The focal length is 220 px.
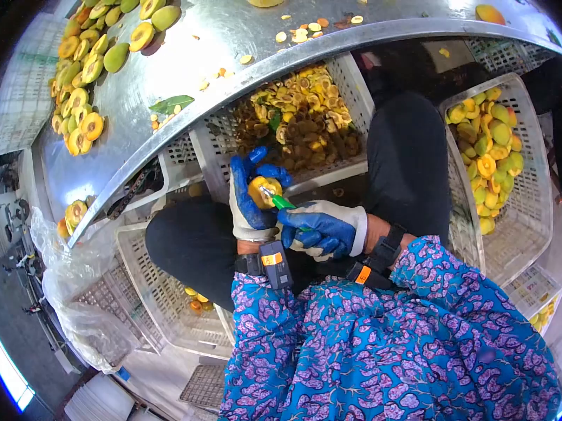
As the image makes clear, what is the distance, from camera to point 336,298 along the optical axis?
298 mm

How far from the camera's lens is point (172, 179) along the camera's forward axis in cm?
48.1

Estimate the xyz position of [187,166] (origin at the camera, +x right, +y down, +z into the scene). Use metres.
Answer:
(-0.265, -0.125, 0.561)

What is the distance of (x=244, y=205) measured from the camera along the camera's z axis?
31.6 cm

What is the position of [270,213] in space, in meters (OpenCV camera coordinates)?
(-0.017, 0.004, 0.350)

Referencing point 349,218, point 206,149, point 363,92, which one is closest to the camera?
point 349,218

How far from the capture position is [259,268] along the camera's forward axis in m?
0.315

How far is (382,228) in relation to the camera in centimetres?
27.1

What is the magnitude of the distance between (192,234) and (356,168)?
301 millimetres

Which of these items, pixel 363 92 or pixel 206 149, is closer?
pixel 363 92

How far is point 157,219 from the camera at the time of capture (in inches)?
12.25

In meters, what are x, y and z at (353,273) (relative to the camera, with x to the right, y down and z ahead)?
(0.104, 0.090, 0.289)

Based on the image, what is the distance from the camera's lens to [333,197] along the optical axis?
661mm

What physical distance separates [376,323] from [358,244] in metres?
0.115

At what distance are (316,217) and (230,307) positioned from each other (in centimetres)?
20.8

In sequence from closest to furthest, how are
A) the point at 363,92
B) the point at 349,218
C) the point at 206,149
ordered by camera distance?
the point at 349,218 → the point at 363,92 → the point at 206,149

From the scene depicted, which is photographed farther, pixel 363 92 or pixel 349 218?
pixel 363 92

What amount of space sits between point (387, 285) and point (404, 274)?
0.040 meters

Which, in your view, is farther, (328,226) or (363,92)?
(363,92)

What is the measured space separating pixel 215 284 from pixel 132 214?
30.69 inches

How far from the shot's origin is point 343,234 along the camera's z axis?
0.271 metres

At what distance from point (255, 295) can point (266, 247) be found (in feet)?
0.250

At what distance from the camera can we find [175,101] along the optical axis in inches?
10.47
